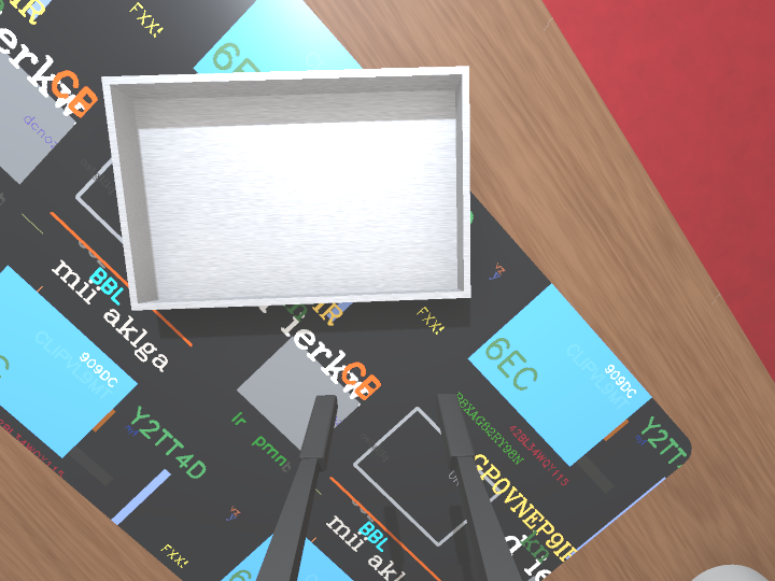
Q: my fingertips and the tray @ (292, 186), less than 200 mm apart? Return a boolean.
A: True
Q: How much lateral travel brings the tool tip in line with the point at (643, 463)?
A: Right 219 mm
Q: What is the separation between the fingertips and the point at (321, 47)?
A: 243 mm
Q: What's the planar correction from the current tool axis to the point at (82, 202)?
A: Left 228 mm; up 64 mm
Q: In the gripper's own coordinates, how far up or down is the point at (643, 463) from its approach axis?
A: Down 142 mm
